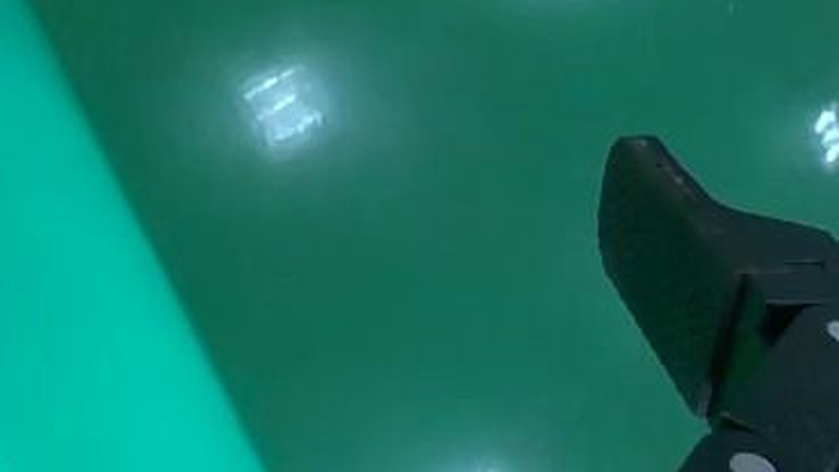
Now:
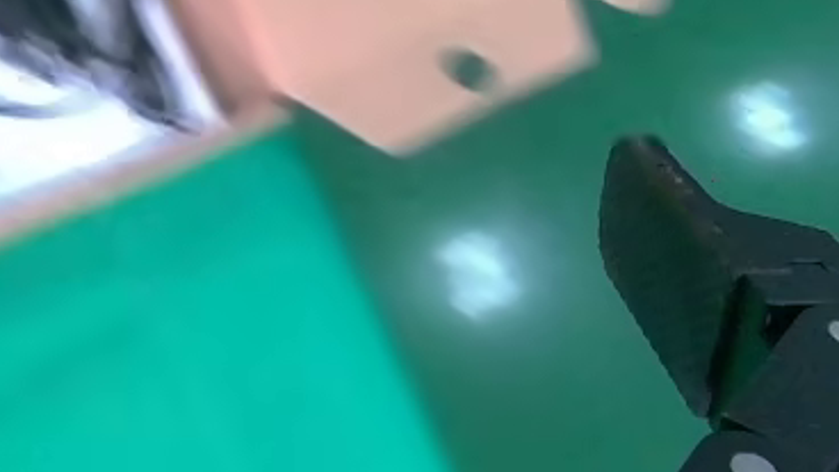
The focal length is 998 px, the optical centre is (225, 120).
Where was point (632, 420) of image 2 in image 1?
[365, 259]
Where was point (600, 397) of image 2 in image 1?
[333, 236]
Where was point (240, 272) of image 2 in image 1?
out of view
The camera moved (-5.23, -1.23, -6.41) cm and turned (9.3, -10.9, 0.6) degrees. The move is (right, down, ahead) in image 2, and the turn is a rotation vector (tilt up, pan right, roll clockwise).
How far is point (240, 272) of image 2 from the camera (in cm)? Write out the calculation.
Match in image 1: out of view, so can't triangulate
Estimated depth ≈ 47.4 cm
